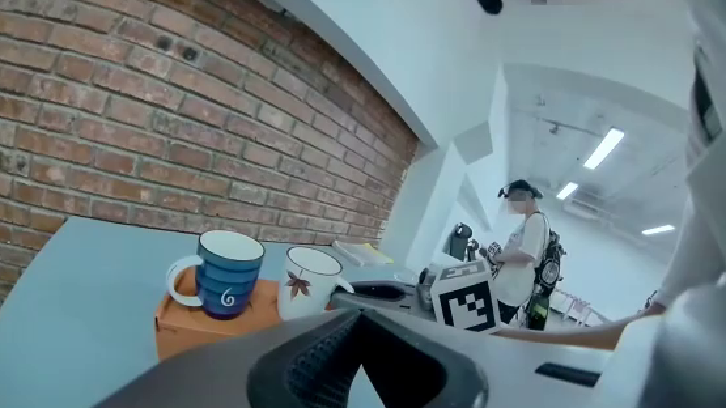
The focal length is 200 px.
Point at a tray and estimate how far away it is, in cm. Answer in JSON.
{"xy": [185, 330], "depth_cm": 15.2}
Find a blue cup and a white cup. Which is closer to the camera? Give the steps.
Blue cup: pixel (228, 259), depth ≈ 17.3 cm
White cup: pixel (309, 280), depth ≈ 21.9 cm
Compare the depths: 17.3 < 21.9
Closer to the camera: blue cup
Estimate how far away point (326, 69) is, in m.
0.561
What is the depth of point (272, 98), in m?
0.490
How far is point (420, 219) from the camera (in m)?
1.022
